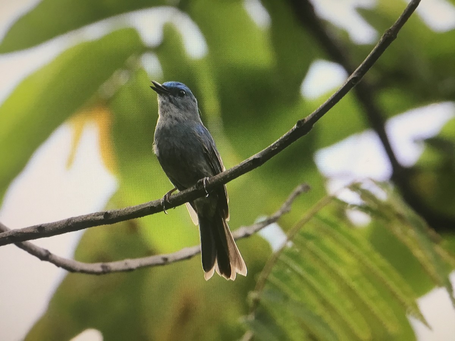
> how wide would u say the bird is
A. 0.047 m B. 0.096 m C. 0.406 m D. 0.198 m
A. 0.047 m
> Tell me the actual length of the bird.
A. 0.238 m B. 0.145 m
B. 0.145 m
